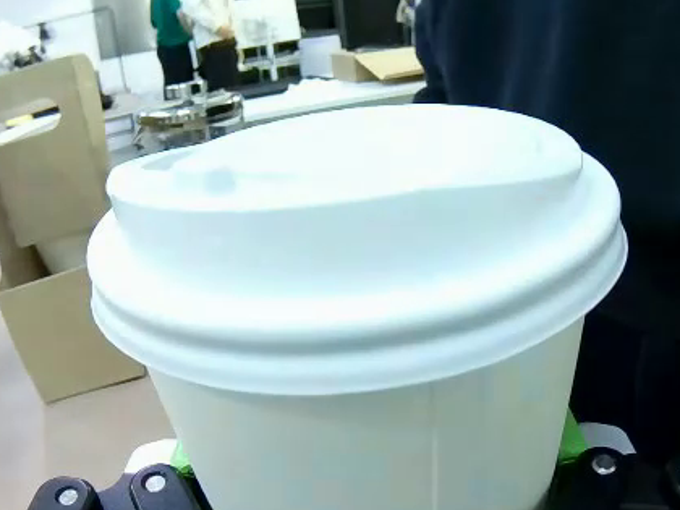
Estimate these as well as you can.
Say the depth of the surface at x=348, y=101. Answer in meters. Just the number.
1.45
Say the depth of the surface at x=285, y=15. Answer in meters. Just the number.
4.68
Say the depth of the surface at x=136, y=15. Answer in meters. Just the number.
4.80
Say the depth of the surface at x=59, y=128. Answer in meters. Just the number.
0.41
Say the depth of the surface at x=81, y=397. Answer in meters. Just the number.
0.39
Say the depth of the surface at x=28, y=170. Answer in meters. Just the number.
0.41
